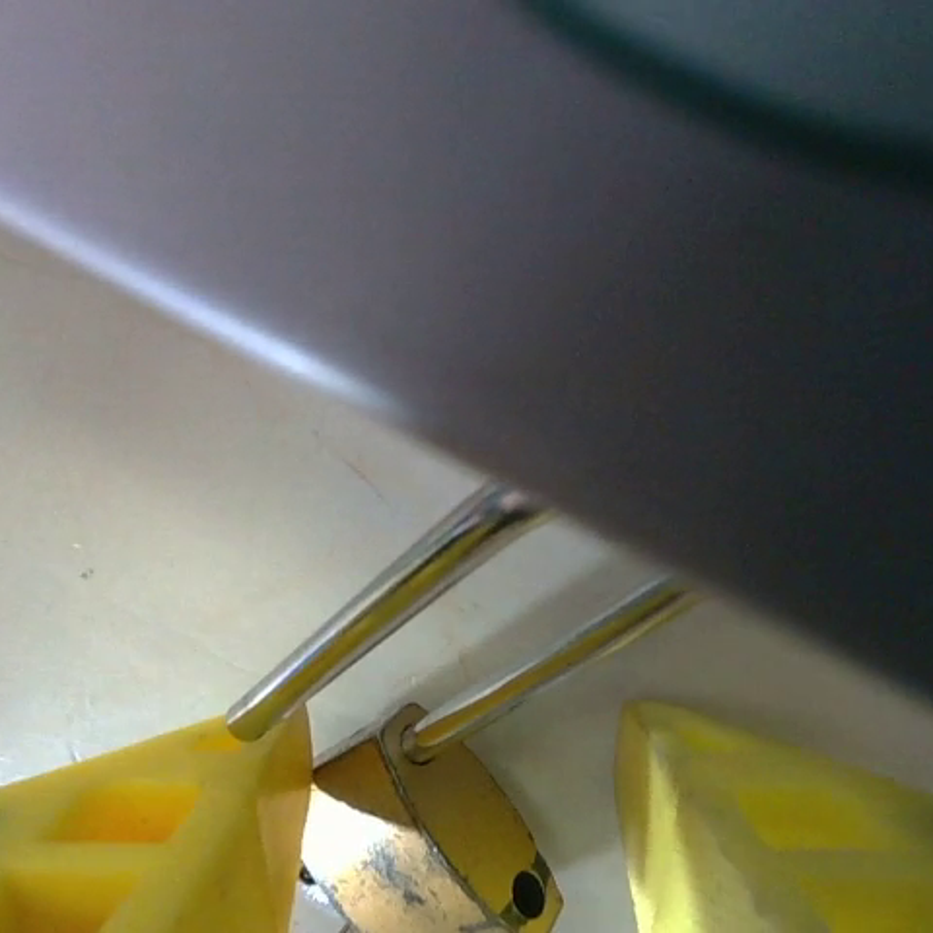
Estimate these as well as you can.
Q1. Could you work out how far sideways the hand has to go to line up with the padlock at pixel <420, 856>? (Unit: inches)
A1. 0.2 in left

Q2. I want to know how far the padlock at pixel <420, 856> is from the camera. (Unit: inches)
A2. 3.6 in

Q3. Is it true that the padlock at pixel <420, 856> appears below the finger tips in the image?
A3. yes

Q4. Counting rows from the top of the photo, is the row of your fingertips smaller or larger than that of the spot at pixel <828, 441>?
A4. larger

